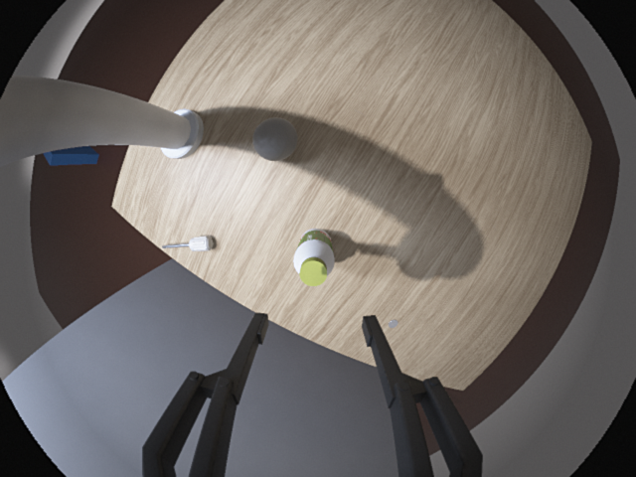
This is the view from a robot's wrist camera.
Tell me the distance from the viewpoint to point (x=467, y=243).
Around 346 millimetres.
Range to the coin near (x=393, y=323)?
Around 384 millimetres.
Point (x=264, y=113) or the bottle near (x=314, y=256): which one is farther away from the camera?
Point (x=264, y=113).
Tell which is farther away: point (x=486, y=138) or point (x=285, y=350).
Point (x=285, y=350).
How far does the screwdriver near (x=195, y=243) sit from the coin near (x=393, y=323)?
Around 393 millimetres.
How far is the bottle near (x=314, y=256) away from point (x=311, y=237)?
Around 51 millimetres.
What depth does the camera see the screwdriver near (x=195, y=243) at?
Around 325 millimetres.
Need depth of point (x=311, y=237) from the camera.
Around 286 millimetres.
